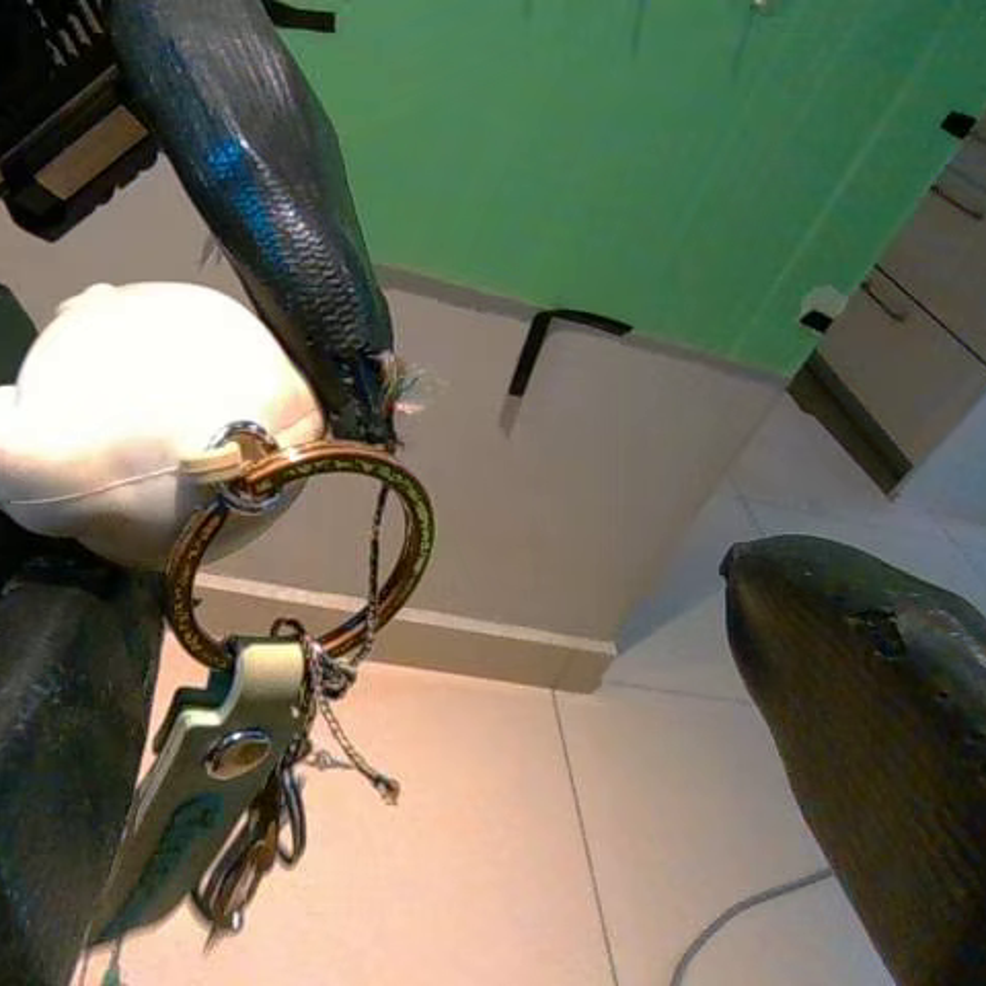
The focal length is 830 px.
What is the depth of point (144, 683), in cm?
8.9
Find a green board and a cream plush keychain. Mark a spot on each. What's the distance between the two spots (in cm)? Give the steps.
Green board: pixel (664, 165), depth ≈ 73.3 cm
Cream plush keychain: pixel (103, 450), depth ≈ 7.9 cm
Difference across the image ≈ 38.8 cm
Depth difference = 73.3 − 7.9 = 65.4 cm
Straight-line distance = √(difference across the image² + depth difference²) = √(38.8² + 65.4²) = 76.0 cm
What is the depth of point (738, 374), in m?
0.858
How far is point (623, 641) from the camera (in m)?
1.188
